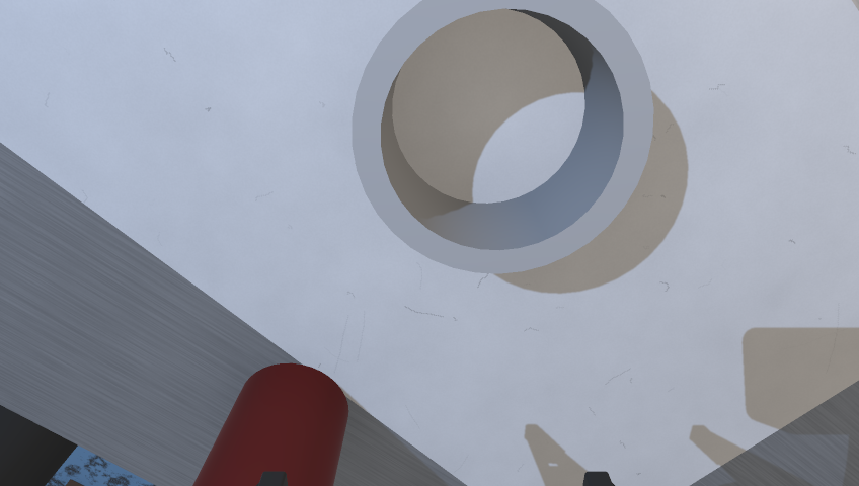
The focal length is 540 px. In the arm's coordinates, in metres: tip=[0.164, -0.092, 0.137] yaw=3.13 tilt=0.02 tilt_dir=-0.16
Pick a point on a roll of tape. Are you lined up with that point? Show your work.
Roll of tape: pixel (544, 209)
Where the gripper would land: (436, 263)
Gap right in the image ≈ 0.040 m
Gap up in the image ≈ 0.035 m
Image right, in the arm's axes = (cos(yaw), sin(yaw)) = (cos(3.13), sin(3.13)) = (-1.000, 0.012)
Image up, in the arm's axes = (-sin(yaw), cos(yaw)) = (-0.012, -1.000)
Move = gap right * image right + gap up * image up = 0.040 * (-1.000, 0.012) + 0.035 * (-0.012, -1.000) = (-0.040, -0.035) m
Target = tip + move = (0.164, -0.092) + (-0.040, -0.035) = (0.124, -0.127) m
Length of the move = sqrt((-0.040)^2 + (-0.035)^2) = 0.053 m
Lined up (within 0.02 m)? 0.053 >= 0.02, so no
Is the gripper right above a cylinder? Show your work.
Cylinder: pixel (281, 430)
Where the gripper would land: (436, 263)
Gap right in the image ≈ -0.063 m
Gap up in the image ≈ -0.056 m
Image right, in the arm's axes = (cos(yaw), sin(yaw)) = (cos(3.13), sin(3.13)) = (-1.000, 0.012)
Image up, in the arm's axes = (-sin(yaw), cos(yaw)) = (-0.012, -1.000)
Move = gap right * image right + gap up * image up = -0.063 * (-1.000, 0.012) + (-0.056) * (-0.012, -1.000) = (0.064, 0.055) m
Target = tip + move = (0.164, -0.092) + (0.064, 0.055) = (0.228, -0.037) m
Length of the move = sqrt(0.064^2 + 0.055^2) = 0.084 m
Lined up (within 0.02 m)? 0.084 >= 0.02, so no
